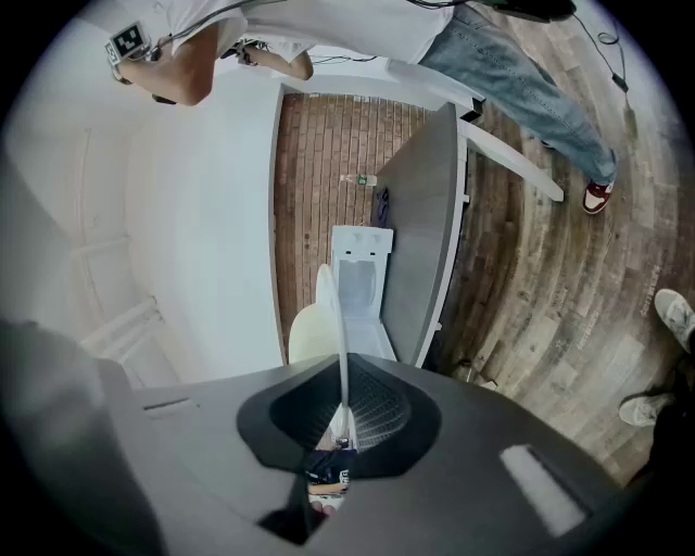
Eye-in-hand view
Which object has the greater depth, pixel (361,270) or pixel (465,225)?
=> pixel (465,225)
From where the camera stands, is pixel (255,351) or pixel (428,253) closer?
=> pixel (428,253)
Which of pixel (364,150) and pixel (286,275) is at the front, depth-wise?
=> pixel (364,150)
